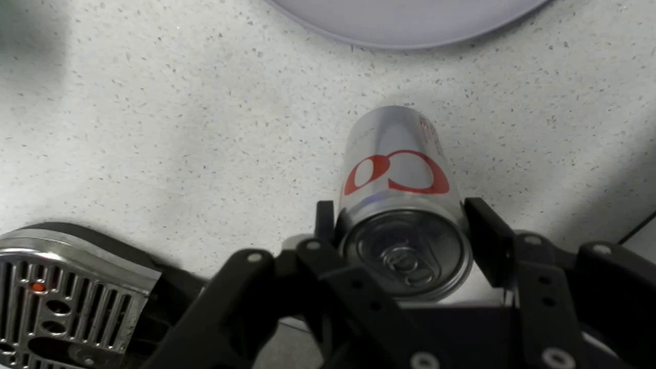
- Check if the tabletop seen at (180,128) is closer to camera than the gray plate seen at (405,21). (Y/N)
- N.
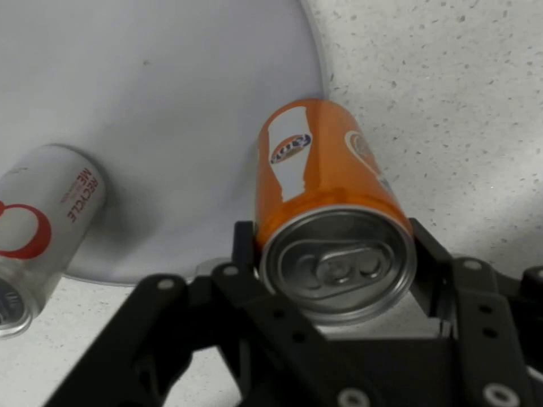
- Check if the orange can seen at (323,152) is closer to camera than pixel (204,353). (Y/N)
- Y.
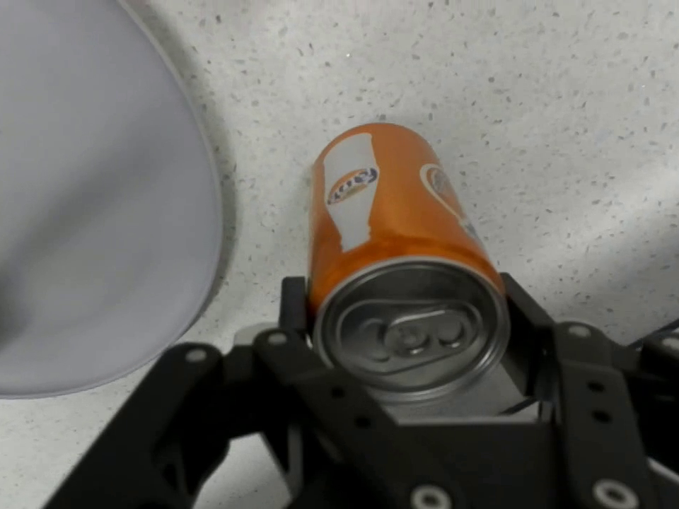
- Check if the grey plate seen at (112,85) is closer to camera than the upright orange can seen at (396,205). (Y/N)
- N.
